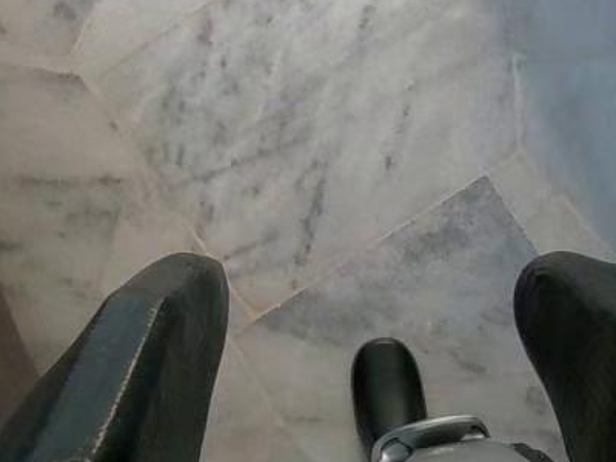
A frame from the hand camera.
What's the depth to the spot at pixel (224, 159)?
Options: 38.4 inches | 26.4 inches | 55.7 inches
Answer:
26.4 inches
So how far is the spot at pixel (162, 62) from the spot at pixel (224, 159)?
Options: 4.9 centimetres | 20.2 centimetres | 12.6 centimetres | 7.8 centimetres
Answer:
12.6 centimetres
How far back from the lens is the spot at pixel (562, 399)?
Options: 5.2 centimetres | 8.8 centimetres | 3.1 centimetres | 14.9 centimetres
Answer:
8.8 centimetres
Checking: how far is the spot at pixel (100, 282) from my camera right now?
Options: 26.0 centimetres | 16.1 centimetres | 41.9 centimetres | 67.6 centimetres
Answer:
67.6 centimetres
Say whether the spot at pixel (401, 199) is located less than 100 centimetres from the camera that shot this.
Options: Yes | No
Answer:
Yes
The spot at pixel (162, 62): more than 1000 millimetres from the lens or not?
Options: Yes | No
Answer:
No
